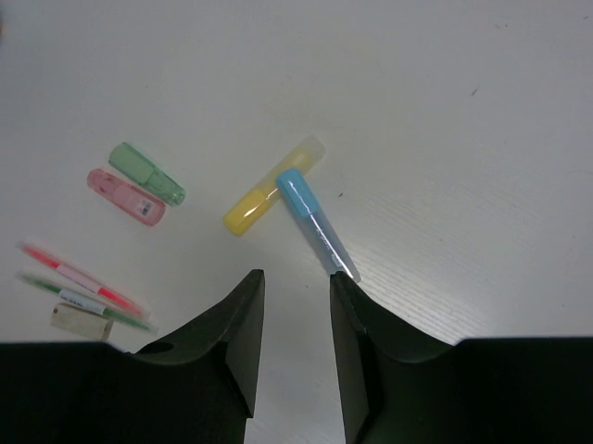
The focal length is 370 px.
Along the gripper's pointing direction, the eraser seen at (x=69, y=318) lies ahead of the fingertips by 8 centimeters.
The lateral shift required before the jaws line up with the yellow marker is 3 centimeters to the left.
The eraser seen at (x=69, y=318) is positioned to the gripper's left.
